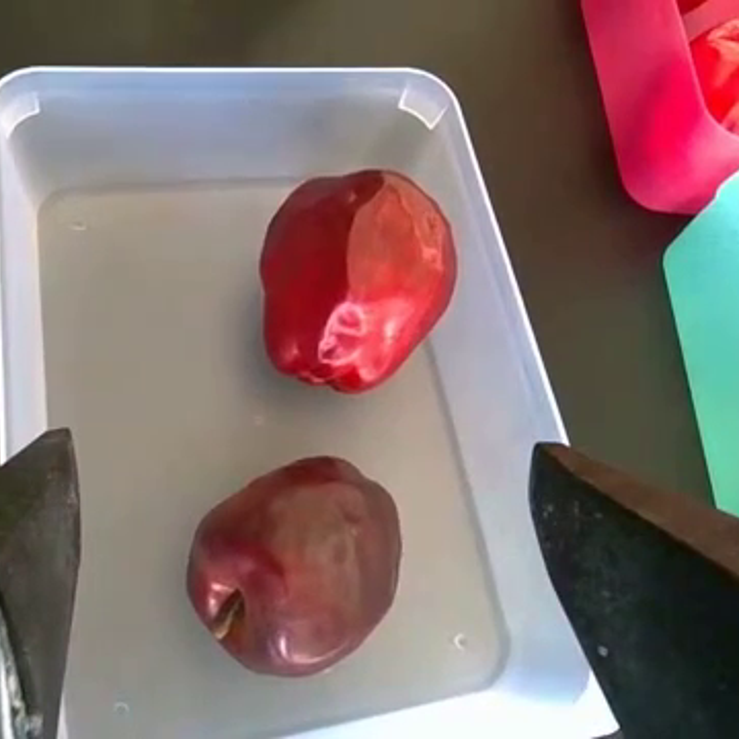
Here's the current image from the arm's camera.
Would the dark red apple at column 292, row 567 make it through a 0.032 m-wide passage? Reply YES or NO.
NO.

